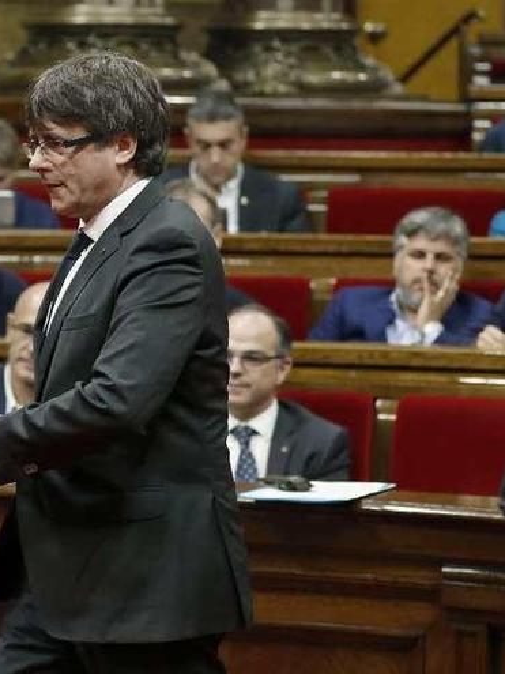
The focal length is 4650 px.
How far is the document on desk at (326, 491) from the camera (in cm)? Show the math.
Opposite edges: (238, 492), (384, 492)
Physical size ≈ 22.4 cm
Size in the image = 384 − 238 = 146 px
Distance = focal length × physical size ÷ size in the image = 4650 × 22.4 ÷ 146 = 713.4 cm
